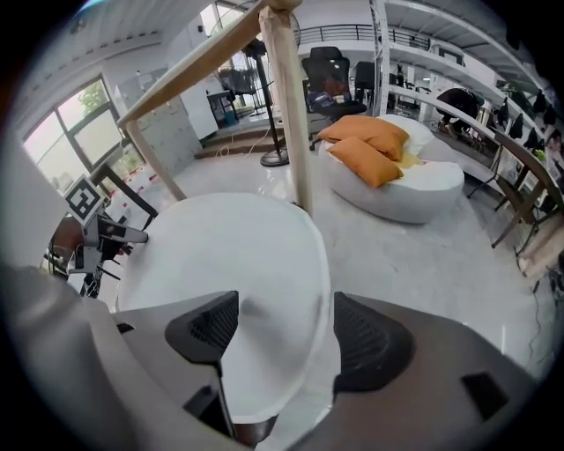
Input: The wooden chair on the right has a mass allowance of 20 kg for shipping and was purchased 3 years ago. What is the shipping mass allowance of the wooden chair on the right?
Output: 20 kg
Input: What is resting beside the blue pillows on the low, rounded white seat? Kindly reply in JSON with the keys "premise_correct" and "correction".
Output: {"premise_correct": false, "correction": "The pillows on the low, rounded white seat are orange, not blue."}
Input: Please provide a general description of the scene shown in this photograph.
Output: The photograph shows a bright, open indoor space with a pale floor, seen through a wide-angle lens with gripper fingers in the foreground. A white rounded surface and wooden posts stand nearby, with a low, pale seat holding cushions beyond them. Office chairs, a railing and windows are visible in the background.
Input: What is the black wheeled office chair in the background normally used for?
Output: Sitting at a desk
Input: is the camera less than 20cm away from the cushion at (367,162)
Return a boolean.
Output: false
